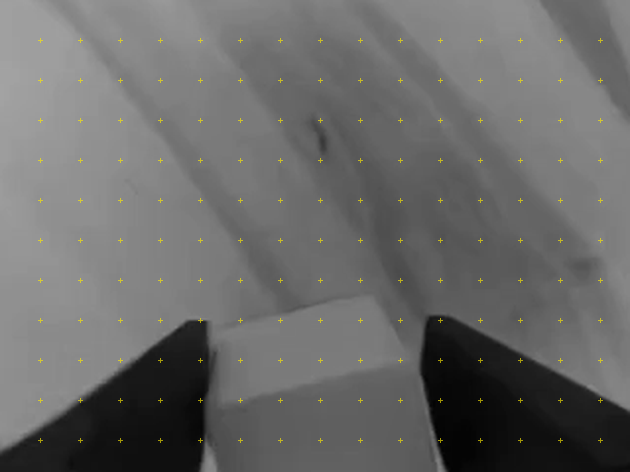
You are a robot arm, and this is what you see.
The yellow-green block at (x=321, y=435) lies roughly 2.7cm from the fingertips.
